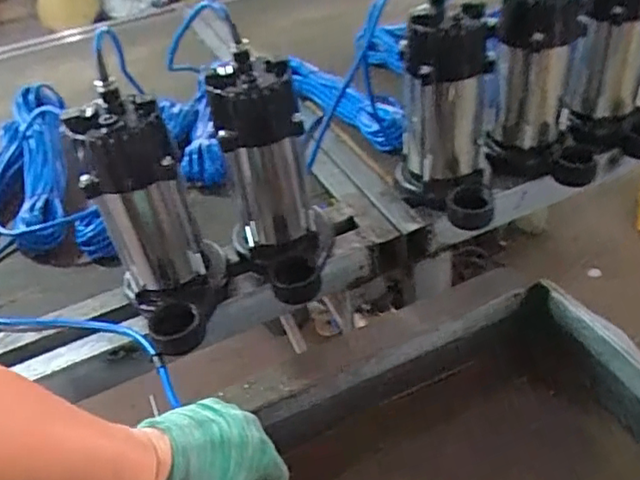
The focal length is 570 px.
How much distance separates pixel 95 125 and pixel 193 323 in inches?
8.65

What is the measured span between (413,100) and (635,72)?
13.47 inches

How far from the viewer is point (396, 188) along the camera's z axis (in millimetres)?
789

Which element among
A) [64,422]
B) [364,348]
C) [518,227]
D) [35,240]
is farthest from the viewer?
[518,227]

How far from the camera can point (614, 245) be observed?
1944 mm

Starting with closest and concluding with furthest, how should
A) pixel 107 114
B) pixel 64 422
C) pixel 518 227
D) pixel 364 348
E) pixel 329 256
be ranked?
pixel 64 422 → pixel 107 114 → pixel 364 348 → pixel 329 256 → pixel 518 227

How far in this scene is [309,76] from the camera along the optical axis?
3.049 feet

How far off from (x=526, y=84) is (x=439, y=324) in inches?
13.66

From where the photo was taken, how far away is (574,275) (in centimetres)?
200.8

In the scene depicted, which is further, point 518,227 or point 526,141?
point 518,227

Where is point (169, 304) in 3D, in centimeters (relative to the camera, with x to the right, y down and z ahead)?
(-16.7, 7.1, 63.4)

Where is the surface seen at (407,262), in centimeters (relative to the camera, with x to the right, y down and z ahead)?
(11.6, 3.0, 76.2)

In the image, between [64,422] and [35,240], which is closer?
[64,422]

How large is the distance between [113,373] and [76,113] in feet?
0.96

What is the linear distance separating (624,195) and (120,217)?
1756 mm

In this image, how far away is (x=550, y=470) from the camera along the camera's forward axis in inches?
23.85

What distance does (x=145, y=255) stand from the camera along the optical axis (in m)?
0.62

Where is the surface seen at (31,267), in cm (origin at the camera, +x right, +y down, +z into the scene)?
(-39.4, 3.7, 78.0)

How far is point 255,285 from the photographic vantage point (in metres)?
0.69

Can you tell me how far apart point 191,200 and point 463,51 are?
438mm

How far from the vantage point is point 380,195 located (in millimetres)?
789

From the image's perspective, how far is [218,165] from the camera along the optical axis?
836 mm

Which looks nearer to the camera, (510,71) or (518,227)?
(510,71)
